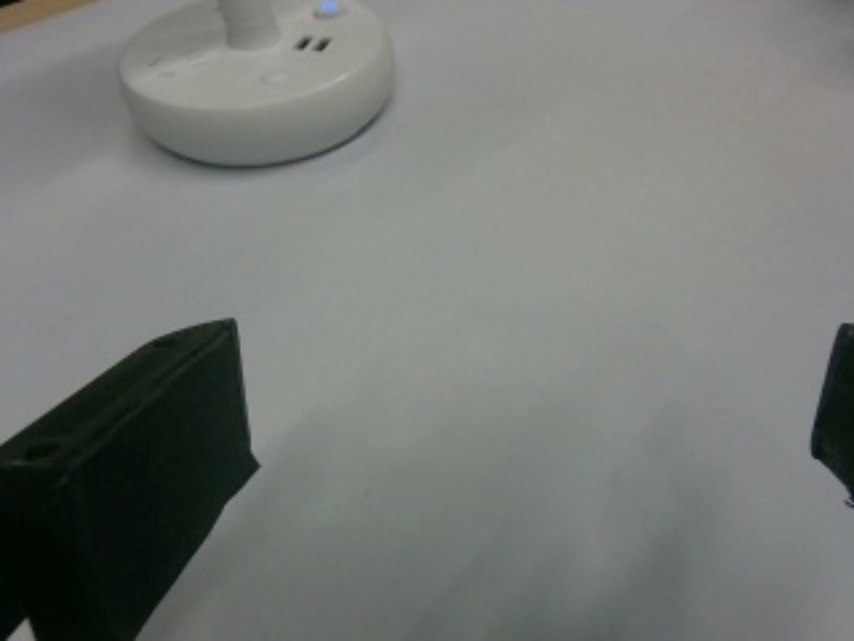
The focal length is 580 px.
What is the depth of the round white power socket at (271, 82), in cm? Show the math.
Physical size ≈ 11.2 cm
Edges: (121, 82), (393, 82)
Apparent size = 393 − 121 = 272 px
Depth = focal length × physical size / apparent size = 580 × 11.2 / 272 = 23.9 cm
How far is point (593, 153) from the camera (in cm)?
25.2
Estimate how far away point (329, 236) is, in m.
0.220
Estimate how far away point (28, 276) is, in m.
0.208
